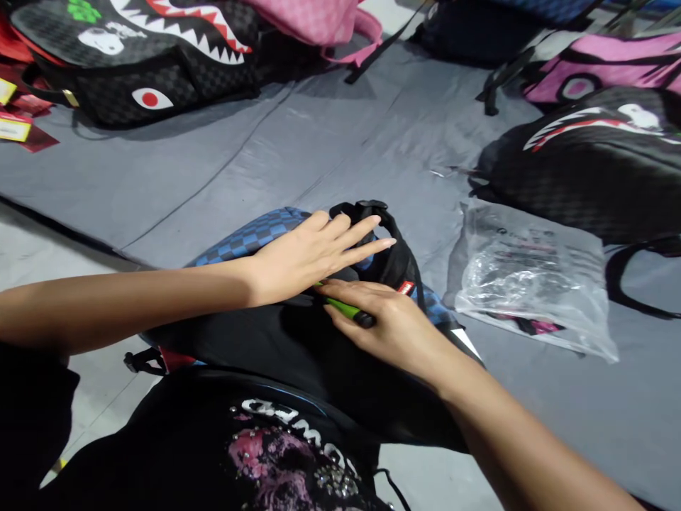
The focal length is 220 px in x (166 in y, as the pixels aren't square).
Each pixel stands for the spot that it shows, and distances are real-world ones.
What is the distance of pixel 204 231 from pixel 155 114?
39.8 centimetres

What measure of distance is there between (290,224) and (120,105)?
1.804 feet

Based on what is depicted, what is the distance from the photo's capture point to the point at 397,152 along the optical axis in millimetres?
638

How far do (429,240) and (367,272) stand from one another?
0.270m

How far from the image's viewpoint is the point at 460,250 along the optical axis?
55.7 cm

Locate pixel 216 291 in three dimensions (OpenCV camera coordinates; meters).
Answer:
(-0.094, 0.037, 0.154)

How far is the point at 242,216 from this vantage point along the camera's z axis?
416mm

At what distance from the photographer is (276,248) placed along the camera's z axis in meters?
0.200

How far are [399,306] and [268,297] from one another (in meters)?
0.112

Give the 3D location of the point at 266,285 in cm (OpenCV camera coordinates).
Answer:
(-6.0, 3.3, 17.6)

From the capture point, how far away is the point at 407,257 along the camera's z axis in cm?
31.4

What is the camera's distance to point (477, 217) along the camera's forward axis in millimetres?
581

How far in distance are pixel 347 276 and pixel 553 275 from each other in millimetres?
379

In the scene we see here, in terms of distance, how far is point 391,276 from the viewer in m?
0.309

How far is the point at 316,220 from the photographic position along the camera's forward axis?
0.228 meters

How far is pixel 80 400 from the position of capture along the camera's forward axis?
69.6cm

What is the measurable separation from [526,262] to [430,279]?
156 mm

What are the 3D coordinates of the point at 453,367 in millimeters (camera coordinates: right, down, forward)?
(81, 116, 211)
